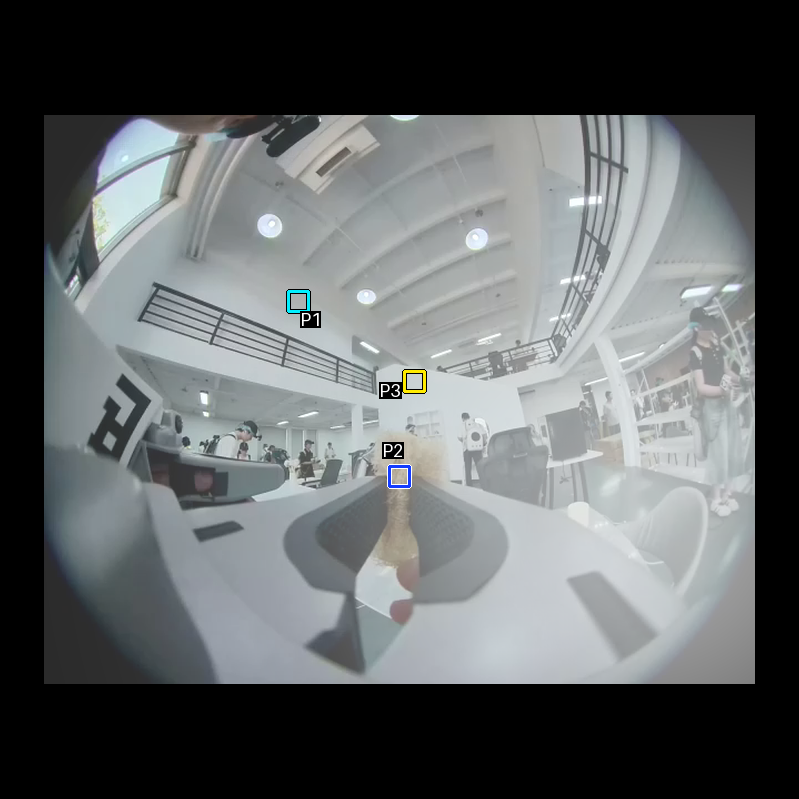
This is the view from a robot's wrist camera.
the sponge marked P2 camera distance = 0.1 meters.
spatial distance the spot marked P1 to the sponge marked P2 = 5.2 meters.
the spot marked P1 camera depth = 3.7 meters.
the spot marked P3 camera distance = 4.7 meters.
